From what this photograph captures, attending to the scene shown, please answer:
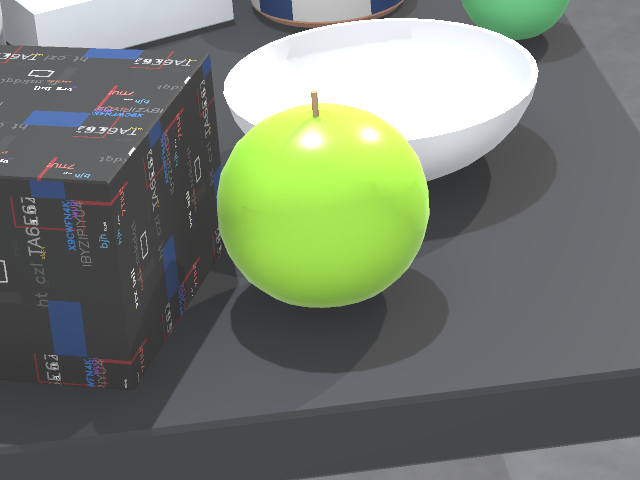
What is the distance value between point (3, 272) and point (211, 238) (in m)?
0.116

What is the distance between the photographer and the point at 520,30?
106.6 centimetres

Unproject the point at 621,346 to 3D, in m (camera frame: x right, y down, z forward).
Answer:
(0.113, 0.040, 0.812)

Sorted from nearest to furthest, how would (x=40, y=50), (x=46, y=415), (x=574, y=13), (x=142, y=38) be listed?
(x=46, y=415) → (x=40, y=50) → (x=142, y=38) → (x=574, y=13)

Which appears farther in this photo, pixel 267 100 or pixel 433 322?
pixel 267 100

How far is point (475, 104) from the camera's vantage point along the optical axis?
990 mm

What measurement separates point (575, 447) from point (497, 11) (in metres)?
1.413

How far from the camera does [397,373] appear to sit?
806 mm

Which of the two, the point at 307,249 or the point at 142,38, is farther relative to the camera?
the point at 142,38

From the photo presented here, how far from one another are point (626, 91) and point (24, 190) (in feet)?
8.427

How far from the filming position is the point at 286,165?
0.813 metres

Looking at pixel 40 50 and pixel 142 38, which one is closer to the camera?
pixel 40 50

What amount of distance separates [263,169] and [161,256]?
2.07 inches

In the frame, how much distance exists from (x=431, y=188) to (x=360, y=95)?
3.45 inches

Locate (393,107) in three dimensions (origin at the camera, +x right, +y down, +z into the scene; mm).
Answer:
(34, -62, 1008)

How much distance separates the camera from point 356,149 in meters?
0.816

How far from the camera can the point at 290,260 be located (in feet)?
2.675

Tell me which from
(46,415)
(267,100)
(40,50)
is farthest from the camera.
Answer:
(267,100)

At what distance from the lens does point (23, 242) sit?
2.589 ft

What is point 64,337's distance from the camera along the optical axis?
2.639ft

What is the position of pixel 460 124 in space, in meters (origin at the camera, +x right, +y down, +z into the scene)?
(0.064, -0.053, 0.988)

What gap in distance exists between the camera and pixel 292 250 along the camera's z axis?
0.813 metres

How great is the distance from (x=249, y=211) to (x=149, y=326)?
0.058 meters
